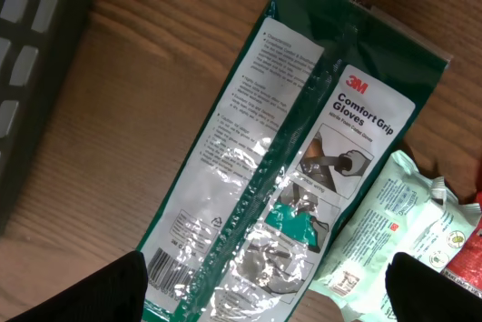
Q1. camera image wise should i go up or down to be aiming at the green glove package at 333,77
A. up
B. down
A1. A

Q2. In the left-right direction, how far is the green glove package at 333,77 from the fingers?
A. right: 5.0 cm
B. left: 5.0 cm
A2. A

Q3. How much approach distance remains between the fingertips and the green glove package at 333,77?
A. 29.1 cm
B. 14.6 cm
C. 3.7 cm
D. 7.4 cm
A3. B

